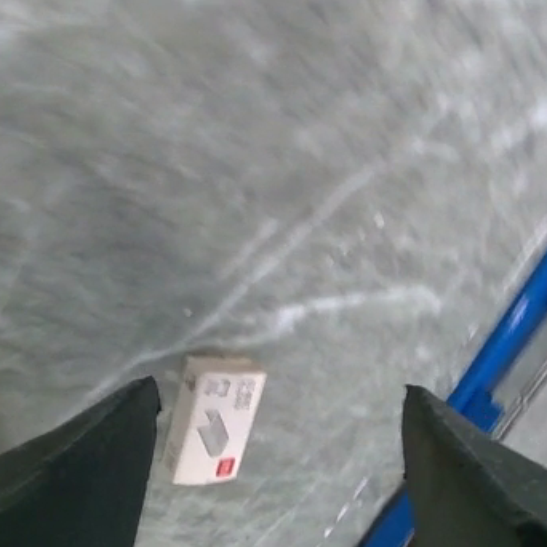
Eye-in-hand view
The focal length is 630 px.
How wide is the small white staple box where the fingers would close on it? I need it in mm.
35
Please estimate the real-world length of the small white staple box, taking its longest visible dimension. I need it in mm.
56
